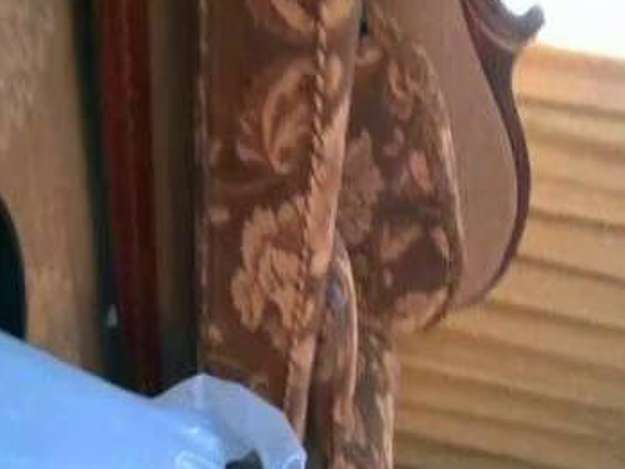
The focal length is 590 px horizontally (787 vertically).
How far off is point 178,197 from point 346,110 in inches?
11.86

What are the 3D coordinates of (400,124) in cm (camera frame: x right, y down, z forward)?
(21.7, -21.0, 156.0)

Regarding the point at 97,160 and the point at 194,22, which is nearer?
the point at 194,22

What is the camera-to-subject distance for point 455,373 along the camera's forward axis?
3278mm

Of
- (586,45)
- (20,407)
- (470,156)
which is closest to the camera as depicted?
(20,407)

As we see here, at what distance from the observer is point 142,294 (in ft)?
3.561

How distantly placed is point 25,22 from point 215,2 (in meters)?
0.293

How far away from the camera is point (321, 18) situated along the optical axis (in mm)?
792

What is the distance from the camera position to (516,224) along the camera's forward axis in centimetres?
215.4

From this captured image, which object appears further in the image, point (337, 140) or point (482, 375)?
point (482, 375)

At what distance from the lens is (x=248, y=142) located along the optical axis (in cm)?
84.7

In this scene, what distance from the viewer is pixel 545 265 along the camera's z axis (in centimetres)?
284.5

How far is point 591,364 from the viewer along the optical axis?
3.059m

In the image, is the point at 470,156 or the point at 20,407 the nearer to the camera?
the point at 20,407

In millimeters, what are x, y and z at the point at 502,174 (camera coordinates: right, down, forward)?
(609, -144, 2025)

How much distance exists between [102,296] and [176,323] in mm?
207

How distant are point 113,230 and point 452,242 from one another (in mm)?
1073

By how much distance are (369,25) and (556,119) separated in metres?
1.360

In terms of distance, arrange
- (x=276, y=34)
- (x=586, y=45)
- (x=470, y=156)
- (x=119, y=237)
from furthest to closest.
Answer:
1. (x=586, y=45)
2. (x=470, y=156)
3. (x=119, y=237)
4. (x=276, y=34)

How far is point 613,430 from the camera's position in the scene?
322.1 cm

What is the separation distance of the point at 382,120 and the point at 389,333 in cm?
60.1

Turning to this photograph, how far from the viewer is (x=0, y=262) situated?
1.315 feet

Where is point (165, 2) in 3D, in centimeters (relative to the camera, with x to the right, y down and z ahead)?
(-21.8, -25.5, 85.0)
